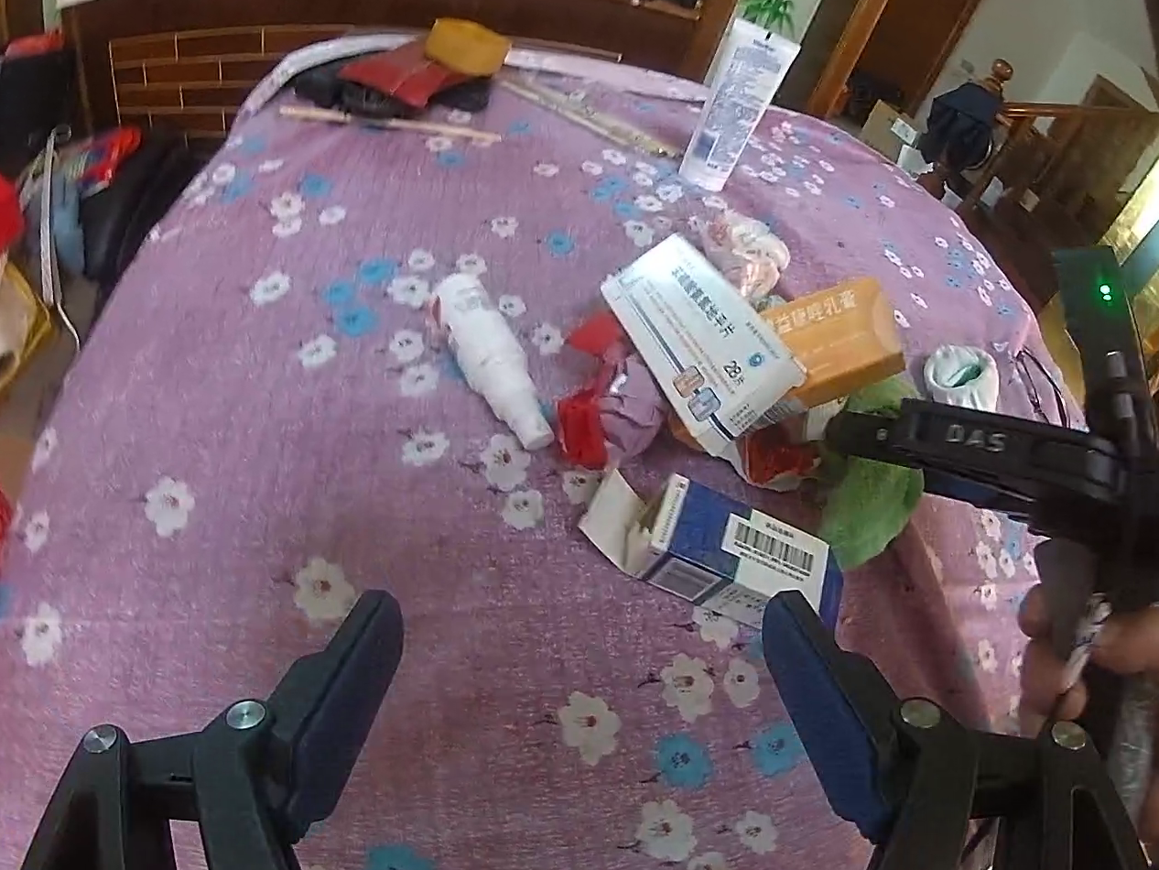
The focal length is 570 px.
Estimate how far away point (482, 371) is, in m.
0.25
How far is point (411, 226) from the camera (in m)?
0.32
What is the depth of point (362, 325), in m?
0.27
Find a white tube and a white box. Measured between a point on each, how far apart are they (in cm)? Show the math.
White tube: at (488, 352), depth ≈ 24.9 cm
White box: at (717, 361), depth ≈ 22.8 cm
Offset across the image ≈ 9.9 cm
Depth offset = 24.9 - 22.8 = 2.1 cm
Total distance = sqrt(offset across the image^2 + depth offset^2) = sqrt(9.9^2 + 2.1^2) = 10.1 cm
